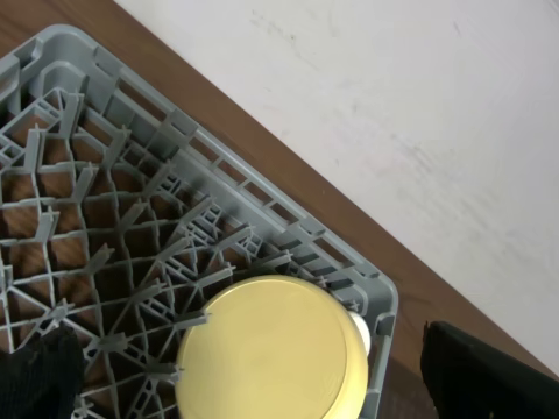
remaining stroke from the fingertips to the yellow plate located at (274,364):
16.9 centimetres
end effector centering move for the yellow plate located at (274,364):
2.4 centimetres to the right, 19.7 centimetres down
